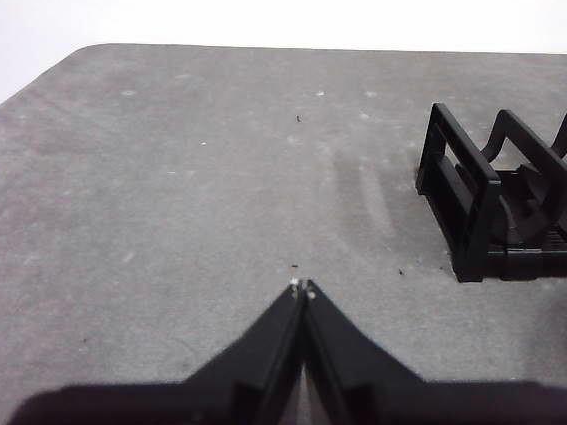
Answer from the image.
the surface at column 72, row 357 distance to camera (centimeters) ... 25.2
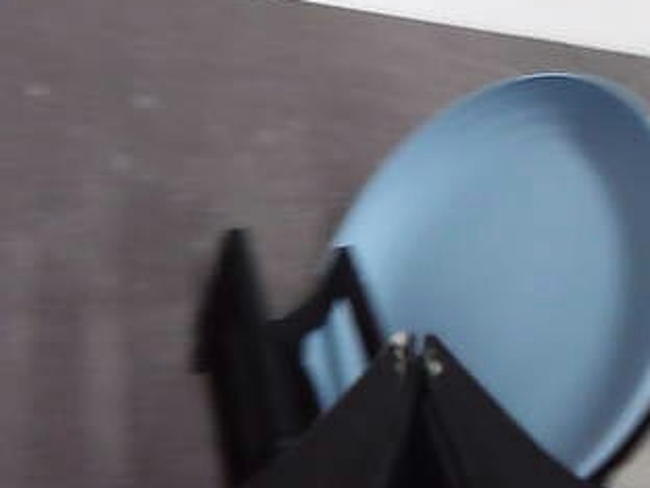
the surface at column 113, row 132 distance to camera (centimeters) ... 59.4
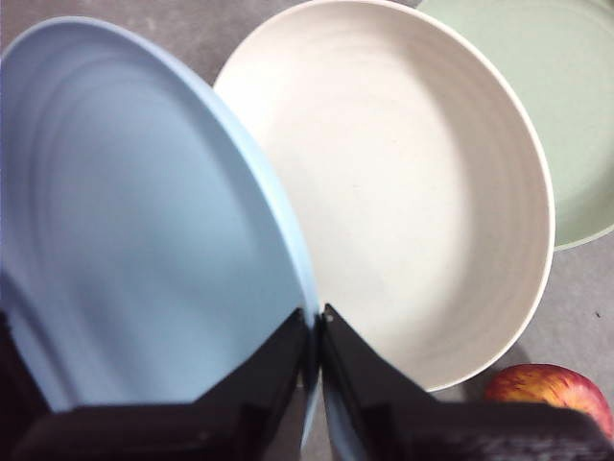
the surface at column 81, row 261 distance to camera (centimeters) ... 19.5
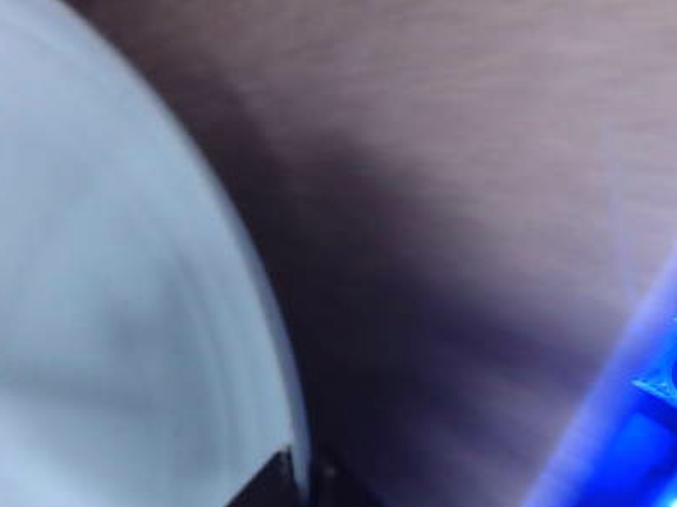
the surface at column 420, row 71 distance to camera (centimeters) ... 15.2
